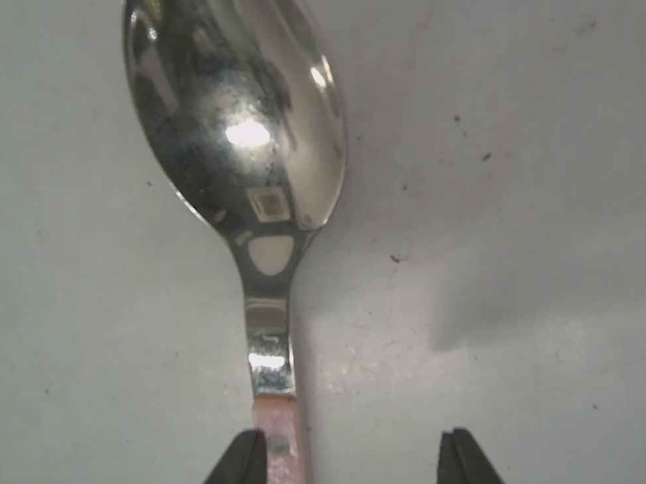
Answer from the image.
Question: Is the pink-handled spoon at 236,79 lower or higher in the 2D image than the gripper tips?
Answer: Higher.

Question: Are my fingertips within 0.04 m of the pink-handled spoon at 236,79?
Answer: No.

